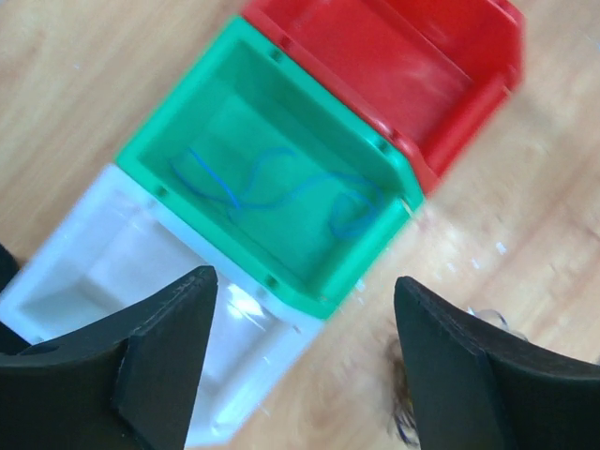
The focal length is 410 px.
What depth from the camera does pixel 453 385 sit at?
87 millimetres

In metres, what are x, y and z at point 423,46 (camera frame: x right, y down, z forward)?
(0.102, -0.148, 0.334)

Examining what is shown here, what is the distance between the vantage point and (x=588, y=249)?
0.348 metres

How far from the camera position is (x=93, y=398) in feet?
0.217

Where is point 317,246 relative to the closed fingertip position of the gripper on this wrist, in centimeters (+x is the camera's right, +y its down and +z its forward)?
(1.3, -0.3, 18.5)

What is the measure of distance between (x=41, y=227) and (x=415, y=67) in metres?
0.332

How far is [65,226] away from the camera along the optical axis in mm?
251

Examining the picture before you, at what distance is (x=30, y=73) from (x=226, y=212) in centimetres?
19.0

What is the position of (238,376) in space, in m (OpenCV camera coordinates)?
(-0.048, 0.118, 0.315)

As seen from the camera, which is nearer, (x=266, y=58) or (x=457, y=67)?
(x=266, y=58)

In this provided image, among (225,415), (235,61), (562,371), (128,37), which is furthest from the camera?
(128,37)

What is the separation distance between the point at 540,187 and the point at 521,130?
0.170ft

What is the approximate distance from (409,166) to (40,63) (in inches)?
11.73

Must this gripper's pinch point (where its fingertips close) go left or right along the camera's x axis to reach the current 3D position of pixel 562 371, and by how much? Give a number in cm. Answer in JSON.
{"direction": "right", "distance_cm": 4.0}

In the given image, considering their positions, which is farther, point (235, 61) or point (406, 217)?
point (406, 217)

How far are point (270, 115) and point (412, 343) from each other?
25.0 cm

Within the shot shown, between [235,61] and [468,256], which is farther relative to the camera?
[468,256]

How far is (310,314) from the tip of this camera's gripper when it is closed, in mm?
143

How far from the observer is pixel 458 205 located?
34.2 centimetres

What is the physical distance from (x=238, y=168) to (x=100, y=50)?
0.474ft

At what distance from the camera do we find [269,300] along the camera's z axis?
0.258 metres

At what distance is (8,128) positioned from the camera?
1.062 ft

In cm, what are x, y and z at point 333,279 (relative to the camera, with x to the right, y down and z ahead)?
(2.4, 4.0, 29.3)

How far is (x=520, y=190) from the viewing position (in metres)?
0.343

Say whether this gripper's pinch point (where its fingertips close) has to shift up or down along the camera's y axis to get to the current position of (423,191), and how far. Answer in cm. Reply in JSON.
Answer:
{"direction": "up", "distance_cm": 4.5}

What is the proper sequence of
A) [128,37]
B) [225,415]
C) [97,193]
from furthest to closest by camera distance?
[128,37], [225,415], [97,193]

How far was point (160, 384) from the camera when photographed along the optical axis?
9.7 cm
